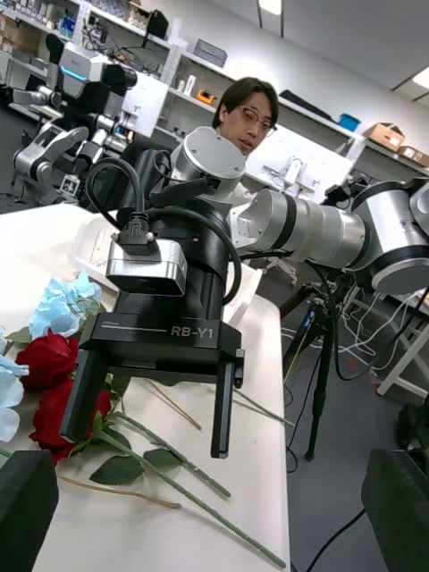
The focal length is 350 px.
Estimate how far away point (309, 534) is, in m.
1.361
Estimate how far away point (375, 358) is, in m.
3.028
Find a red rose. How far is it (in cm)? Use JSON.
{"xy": [48, 360], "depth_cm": 40.0}
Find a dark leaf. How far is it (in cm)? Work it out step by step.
Position in the image: (113, 469)
Endpoints: (96, 470), (142, 470)
Apparent span = 142 − 96 = 46 px
Real span ≈ 5.0 cm
Depth = focal length × real span / apparent span = 350 × 5.0 / 46 = 38.0 cm
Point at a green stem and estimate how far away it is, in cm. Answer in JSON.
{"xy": [98, 433], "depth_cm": 37.5}
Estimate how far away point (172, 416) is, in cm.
49.2
